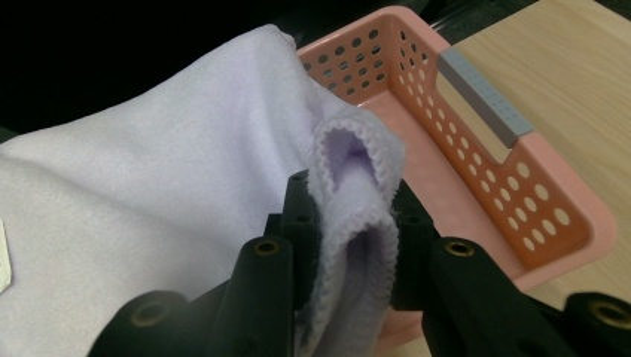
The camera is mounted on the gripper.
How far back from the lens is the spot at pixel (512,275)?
~0.214 m.

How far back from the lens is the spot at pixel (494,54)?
~0.304 m.

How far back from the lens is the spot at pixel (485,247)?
~0.228 m.

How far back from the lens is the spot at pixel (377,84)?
~0.305 m.

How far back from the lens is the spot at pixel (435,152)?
~0.272 m.

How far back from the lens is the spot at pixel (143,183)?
~0.150 m.

